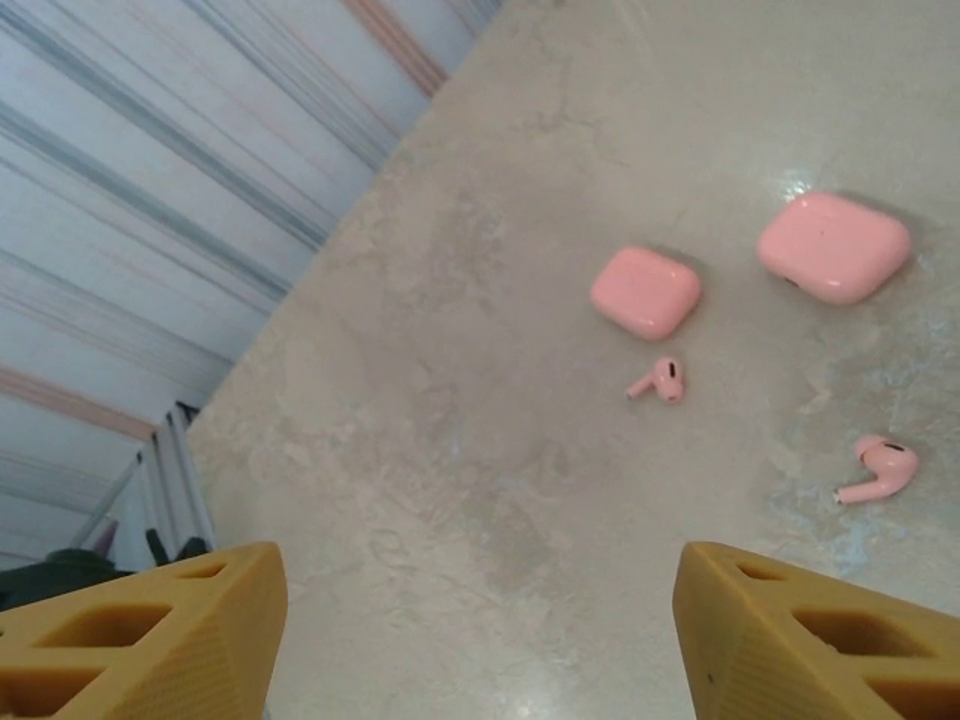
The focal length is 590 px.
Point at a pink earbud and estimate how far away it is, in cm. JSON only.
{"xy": [894, 464], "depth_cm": 22.2}
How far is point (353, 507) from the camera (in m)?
0.42
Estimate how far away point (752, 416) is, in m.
0.27
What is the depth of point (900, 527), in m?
0.22
